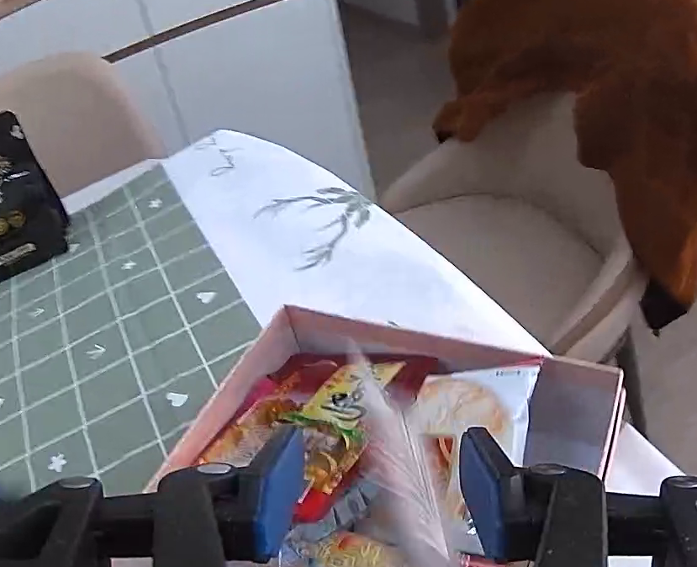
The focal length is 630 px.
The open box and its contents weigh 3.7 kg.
I want to know how far the green checked cloth at x=77, y=348 is from the camera. Answer in a sentence.
In this image, the depth of the green checked cloth at x=77, y=348 is roughly 18.8 in.

Tell me the distance from the viewpoint to the brown plush blanket at x=624, y=96. Answer in a sentence.
The camera's distance to the brown plush blanket at x=624, y=96 comes out to 28.7 in.

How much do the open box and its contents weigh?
They weigh 3.7 kg.

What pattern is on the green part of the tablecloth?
It has a white grid with small shapes such as hearts.

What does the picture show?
A gripper is held over an open box of colourful packets on a table, with chairs and white cabinets behind it.

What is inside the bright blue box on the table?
The open box is pink, not bright blue, and it holds colourful packets.

